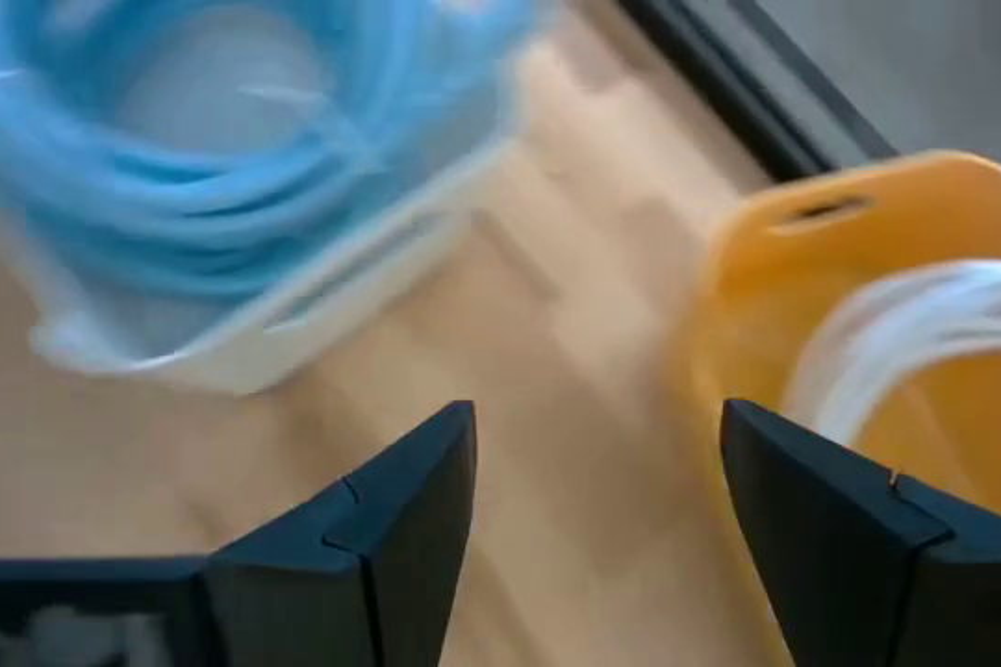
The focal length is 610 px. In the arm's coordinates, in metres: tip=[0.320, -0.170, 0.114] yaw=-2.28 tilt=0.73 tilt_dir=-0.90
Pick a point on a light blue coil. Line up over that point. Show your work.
Light blue coil: pixel (182, 223)
Where the gripper would land: (528, 494)
Offset right in the picture ≈ -0.104 m
Offset up in the picture ≈ 0.063 m
Picture right, in the arm's axes = (cos(yaw), sin(yaw)) = (cos(-2.28), sin(-2.28)) = (-0.651, -0.759)
Picture up, in the arm's axes = (-sin(yaw), cos(yaw)) = (0.759, -0.651)
Move = offset right × picture right + offset up × picture up = -0.104 × (-0.651, -0.759) + 0.063 × (0.759, -0.651) = (0.116, 0.038) m
New position = tip + move = (0.320, -0.170) + (0.116, 0.038) = (0.436, -0.132) m
Distance to move = √(0.116² + 0.038²) = 0.122 m
Lined up already (within 0.02 m)? 0.122 ≥ 0.02, so no
